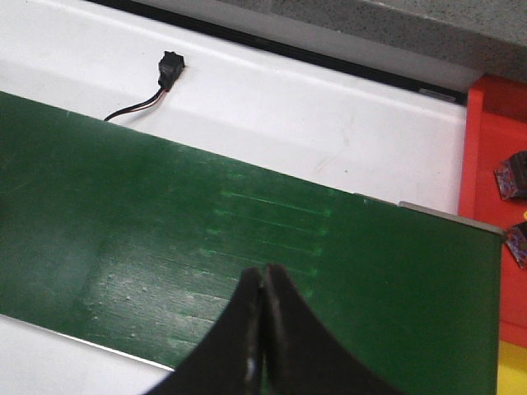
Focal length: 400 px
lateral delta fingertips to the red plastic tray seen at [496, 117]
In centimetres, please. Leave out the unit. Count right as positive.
23.8

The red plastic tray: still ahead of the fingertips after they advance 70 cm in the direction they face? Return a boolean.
false

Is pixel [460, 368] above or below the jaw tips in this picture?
below

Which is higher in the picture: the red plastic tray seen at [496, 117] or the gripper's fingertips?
the red plastic tray seen at [496, 117]

